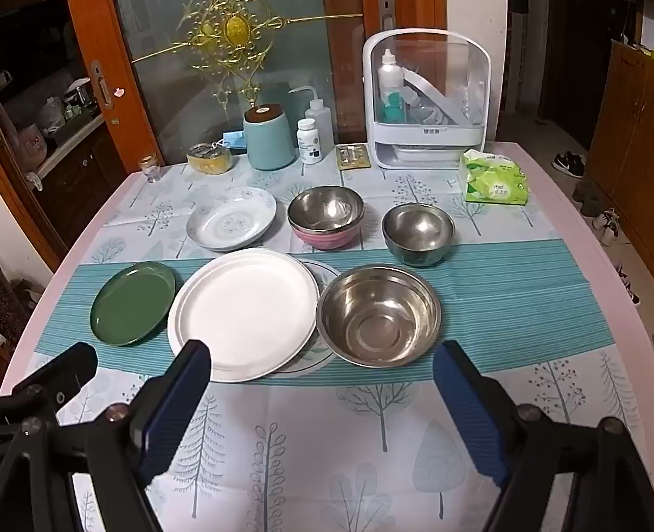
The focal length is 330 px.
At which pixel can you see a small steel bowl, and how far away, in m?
[418,227], 0.503 m

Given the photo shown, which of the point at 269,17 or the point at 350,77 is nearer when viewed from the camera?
the point at 269,17

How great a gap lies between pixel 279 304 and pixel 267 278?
55mm

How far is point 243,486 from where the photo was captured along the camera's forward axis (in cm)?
30.1

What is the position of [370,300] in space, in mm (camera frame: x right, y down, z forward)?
(58, 47, 446)

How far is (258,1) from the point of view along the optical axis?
0.57 meters

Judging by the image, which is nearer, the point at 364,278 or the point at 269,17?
the point at 364,278

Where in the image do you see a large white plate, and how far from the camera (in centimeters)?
(245, 314), 46.7 centimeters

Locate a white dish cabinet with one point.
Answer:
(427, 97)

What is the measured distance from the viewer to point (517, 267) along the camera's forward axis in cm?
47.1

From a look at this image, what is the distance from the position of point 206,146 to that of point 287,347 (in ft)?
1.98

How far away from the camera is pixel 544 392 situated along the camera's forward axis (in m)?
0.33

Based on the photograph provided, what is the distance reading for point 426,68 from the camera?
63.6cm

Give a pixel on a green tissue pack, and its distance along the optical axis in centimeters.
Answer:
(493, 178), 55.8 centimeters

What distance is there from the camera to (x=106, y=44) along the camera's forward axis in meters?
0.57

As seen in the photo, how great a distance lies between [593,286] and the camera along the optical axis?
1.376ft

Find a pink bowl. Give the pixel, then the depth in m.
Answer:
(326,214), 0.547 m

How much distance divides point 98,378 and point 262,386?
0.890 feet

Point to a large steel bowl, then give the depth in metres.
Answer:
[379,314], 0.444 metres

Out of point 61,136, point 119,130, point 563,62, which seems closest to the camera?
point 119,130

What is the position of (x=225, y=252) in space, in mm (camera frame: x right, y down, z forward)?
(-177, -23, 564)

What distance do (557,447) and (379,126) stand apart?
633 mm

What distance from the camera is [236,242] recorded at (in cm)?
55.7
